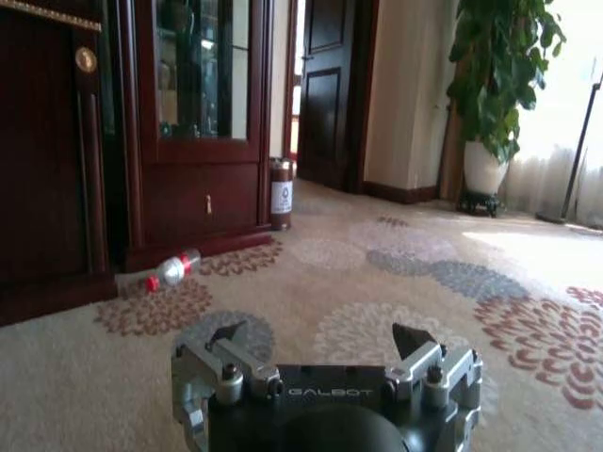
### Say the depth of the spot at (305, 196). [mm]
2446

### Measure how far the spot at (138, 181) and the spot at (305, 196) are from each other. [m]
1.537

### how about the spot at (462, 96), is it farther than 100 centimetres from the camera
Yes

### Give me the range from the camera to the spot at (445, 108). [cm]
270.1

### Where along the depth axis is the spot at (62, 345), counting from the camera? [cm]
69.6

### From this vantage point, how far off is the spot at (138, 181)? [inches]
40.1

